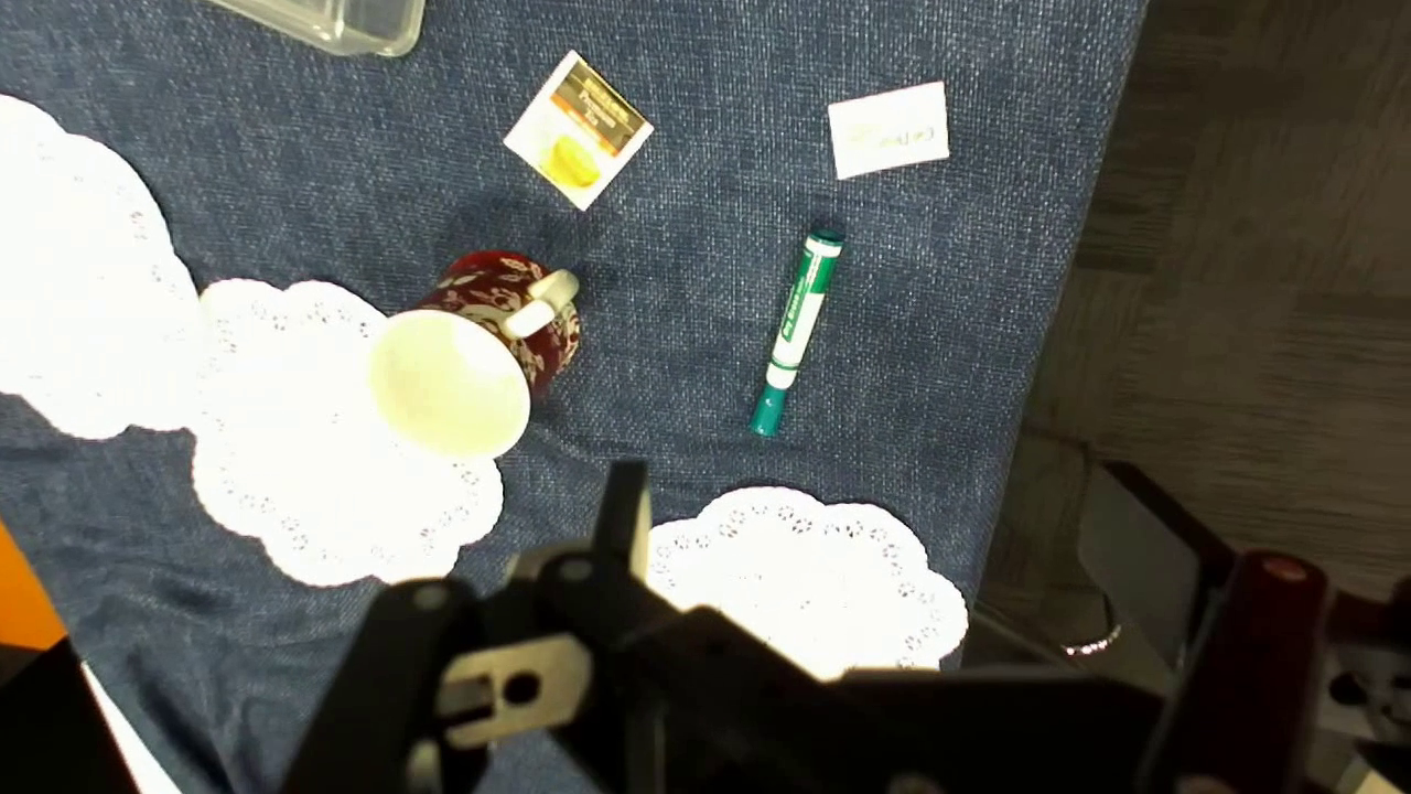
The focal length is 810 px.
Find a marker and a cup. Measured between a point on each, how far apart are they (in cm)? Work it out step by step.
Marker: pixel (825, 240), depth ≈ 43.8 cm
Cup: pixel (472, 351), depth ≈ 41.8 cm
Offset across the image ≈ 19.5 cm
Depth offset = 43.8 - 41.8 = 2.0 cm
Total distance = sqrt(offset across the image^2 + depth offset^2) = sqrt(19.5^2 + 2.0^2) = 19.6 cm
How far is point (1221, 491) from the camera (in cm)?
134.2
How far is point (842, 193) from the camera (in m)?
0.439
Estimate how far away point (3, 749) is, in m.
1.007
